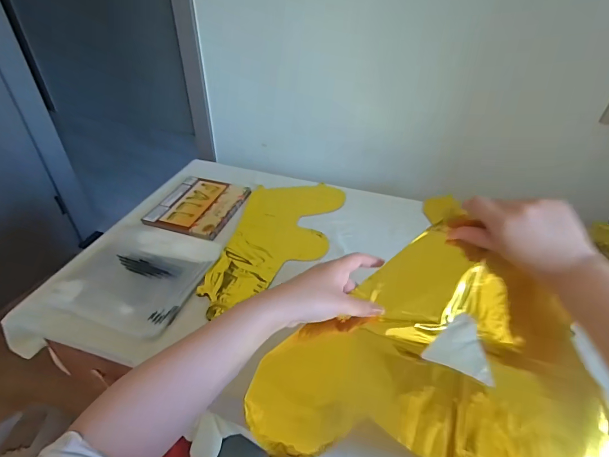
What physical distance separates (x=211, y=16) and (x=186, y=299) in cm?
75.0

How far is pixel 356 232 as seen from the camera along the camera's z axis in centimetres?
75.5

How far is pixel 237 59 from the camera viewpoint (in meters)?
0.991

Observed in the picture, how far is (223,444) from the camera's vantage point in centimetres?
61.5

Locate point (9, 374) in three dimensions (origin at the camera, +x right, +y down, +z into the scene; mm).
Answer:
(-1026, 508, 1231)

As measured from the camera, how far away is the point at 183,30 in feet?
3.086

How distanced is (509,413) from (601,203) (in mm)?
644

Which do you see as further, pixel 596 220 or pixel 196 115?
pixel 196 115

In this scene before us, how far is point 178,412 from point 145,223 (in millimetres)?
471

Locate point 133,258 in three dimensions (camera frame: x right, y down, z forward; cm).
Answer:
(-31.0, 5.4, 64.3)

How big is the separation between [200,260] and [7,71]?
1293 mm

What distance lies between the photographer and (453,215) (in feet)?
1.427

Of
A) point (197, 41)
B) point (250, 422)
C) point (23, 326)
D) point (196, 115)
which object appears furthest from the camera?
point (196, 115)

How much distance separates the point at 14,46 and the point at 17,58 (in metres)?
0.040

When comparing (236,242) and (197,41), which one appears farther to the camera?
(197,41)

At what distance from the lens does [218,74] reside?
1.012 meters

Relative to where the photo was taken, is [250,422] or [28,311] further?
[28,311]

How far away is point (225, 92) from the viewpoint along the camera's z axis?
1040 mm

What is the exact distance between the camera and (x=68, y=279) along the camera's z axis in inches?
23.27

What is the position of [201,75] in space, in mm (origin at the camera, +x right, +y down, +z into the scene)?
(-295, -438, 1011)

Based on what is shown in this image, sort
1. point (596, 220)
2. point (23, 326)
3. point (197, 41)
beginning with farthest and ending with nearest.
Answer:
1. point (197, 41)
2. point (596, 220)
3. point (23, 326)

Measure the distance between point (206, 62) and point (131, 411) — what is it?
36.14 inches

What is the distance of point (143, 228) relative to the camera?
2.341 ft
